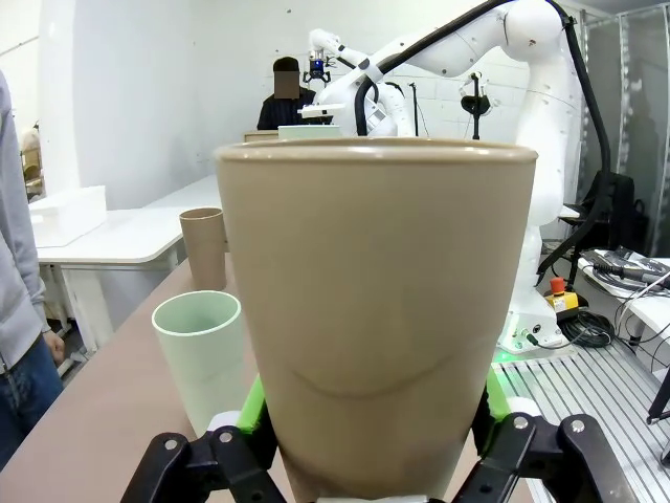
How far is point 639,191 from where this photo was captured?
2442 millimetres

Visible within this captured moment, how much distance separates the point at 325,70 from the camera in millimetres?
1875

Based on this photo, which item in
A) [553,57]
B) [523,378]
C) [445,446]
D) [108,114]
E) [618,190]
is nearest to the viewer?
[445,446]

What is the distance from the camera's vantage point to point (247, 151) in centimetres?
6.8

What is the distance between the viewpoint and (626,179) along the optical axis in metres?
1.972

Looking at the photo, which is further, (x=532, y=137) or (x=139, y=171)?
(x=139, y=171)

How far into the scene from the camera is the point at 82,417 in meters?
0.389

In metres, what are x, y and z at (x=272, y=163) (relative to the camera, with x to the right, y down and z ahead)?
(-0.011, -0.017, 0.065)

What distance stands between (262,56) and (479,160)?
3.546 metres

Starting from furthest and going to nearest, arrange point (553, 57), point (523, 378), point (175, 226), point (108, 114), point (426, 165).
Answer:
1. point (108, 114)
2. point (175, 226)
3. point (523, 378)
4. point (553, 57)
5. point (426, 165)

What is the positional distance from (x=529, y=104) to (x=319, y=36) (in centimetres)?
147.9

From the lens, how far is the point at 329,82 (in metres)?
1.931

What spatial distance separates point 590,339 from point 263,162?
37.70 inches

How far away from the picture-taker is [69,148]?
1.541 metres

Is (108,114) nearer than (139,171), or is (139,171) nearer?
(108,114)

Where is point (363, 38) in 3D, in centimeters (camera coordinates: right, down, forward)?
(24.8, -195.7, 296.9)

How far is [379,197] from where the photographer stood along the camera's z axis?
6.3cm

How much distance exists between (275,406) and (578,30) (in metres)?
4.159

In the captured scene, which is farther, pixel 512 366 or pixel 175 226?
pixel 175 226

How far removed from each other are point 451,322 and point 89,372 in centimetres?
59.4

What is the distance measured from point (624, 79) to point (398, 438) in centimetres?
373.0

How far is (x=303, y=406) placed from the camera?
8.9 cm

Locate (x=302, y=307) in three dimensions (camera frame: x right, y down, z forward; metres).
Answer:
(-0.007, 0.010, 0.075)
